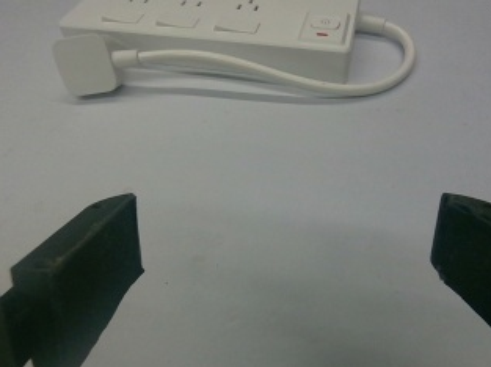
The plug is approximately 36 mm in width.
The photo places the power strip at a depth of 228 mm.
